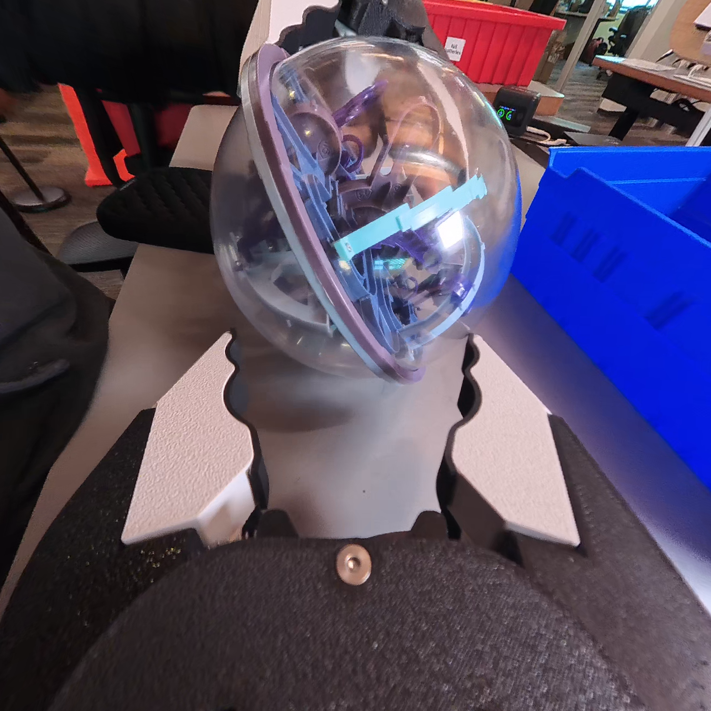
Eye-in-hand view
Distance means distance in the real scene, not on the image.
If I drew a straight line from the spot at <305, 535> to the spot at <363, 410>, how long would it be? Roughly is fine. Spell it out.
eight centimetres
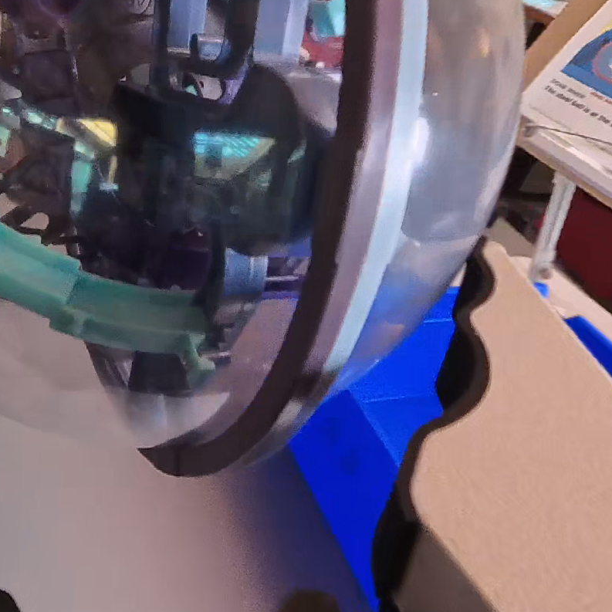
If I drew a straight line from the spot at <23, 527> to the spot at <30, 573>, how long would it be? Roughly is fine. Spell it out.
three centimetres
